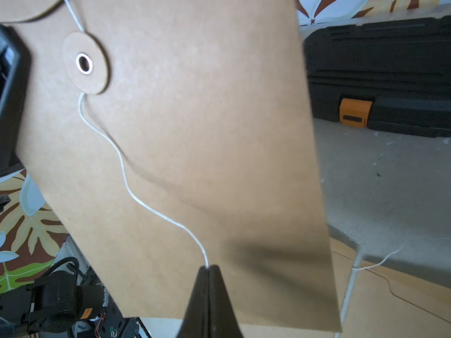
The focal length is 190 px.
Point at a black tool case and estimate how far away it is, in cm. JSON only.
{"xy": [406, 65], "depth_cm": 25.3}
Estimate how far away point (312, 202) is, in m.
0.081
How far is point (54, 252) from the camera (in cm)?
63.5
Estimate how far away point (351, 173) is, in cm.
29.8
